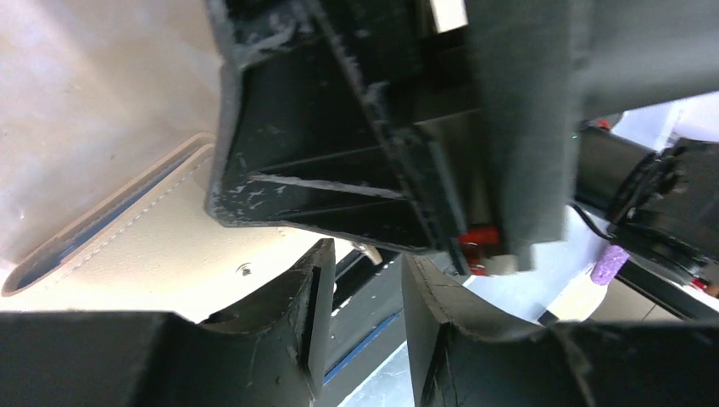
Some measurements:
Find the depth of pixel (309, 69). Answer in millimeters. It's about 70 millimeters away.
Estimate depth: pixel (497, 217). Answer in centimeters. Roughly 6.4 centimeters.
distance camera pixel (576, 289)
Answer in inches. Close to 30.1 inches.
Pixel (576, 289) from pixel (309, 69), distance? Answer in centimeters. Approximately 85.7 centimeters.
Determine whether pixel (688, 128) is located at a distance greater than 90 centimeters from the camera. no
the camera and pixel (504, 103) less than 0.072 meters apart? yes
